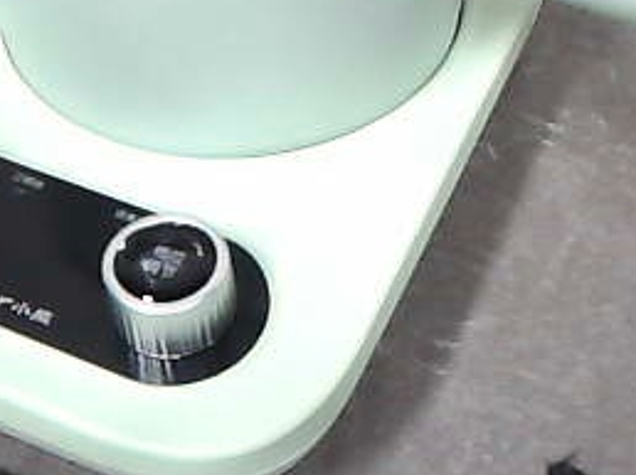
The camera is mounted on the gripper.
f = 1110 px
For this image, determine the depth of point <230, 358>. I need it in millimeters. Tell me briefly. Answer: It's about 286 mm away.
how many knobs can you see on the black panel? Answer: there is one knob.
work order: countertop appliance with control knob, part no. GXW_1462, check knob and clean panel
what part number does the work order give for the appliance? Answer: GXW_1462
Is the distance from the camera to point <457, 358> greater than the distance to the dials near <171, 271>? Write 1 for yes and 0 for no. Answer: 1
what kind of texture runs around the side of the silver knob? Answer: fine vertical ridges
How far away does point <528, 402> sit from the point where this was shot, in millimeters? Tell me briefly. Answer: The depth is 344 mm.
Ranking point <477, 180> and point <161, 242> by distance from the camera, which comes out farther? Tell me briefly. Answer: Point <477, 180>.
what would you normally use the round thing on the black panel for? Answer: it's normally turned to adjust a setting on the appliance.
